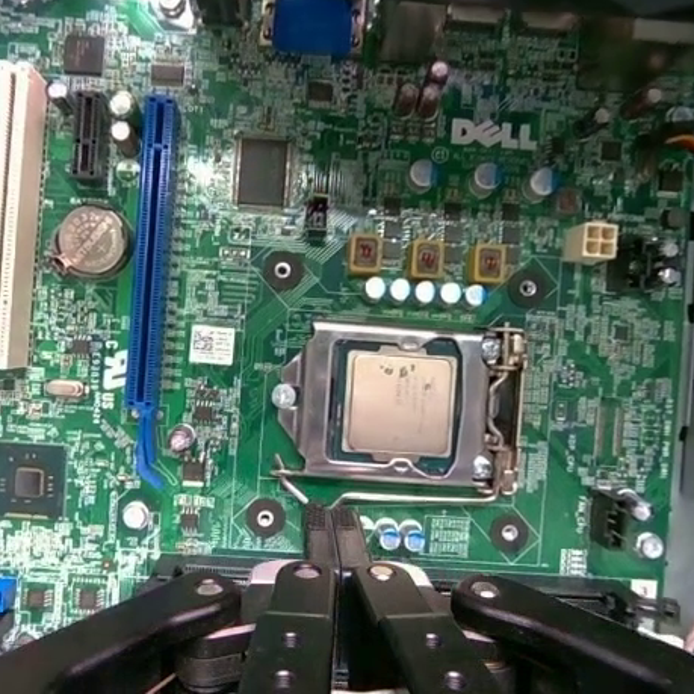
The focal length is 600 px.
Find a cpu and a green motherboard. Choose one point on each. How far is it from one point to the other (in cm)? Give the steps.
Cpu: at (399, 401), depth ≈ 17.8 cm
Green motherboard: at (216, 407), depth ≈ 18.2 cm
Offset across the image ≈ 5.5 cm
Depth offset = 18.2 - 17.8 = 0.4 cm
Straight-line distance = sqrt(offset across the image^2 + depth offset^2) = sqrt(5.5^2 + 0.4^2) = 5.5 cm
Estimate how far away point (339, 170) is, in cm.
18.2
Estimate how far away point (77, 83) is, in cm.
18.1
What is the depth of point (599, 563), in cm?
18.4
